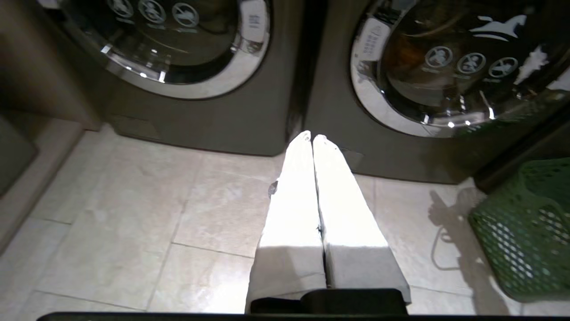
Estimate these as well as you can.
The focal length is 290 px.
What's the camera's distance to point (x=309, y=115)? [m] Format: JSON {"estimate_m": 0.931}
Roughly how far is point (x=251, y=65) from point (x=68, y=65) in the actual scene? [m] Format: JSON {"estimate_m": 0.621}
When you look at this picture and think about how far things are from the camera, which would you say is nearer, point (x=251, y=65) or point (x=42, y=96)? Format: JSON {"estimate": "point (x=251, y=65)"}
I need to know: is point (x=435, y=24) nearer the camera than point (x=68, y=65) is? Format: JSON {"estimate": true}
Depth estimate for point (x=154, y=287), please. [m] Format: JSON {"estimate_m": 0.897}
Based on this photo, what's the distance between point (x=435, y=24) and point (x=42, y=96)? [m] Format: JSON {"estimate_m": 1.266}
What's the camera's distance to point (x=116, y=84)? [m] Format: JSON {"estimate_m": 0.898}
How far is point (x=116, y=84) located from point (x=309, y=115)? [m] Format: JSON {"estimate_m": 0.603}
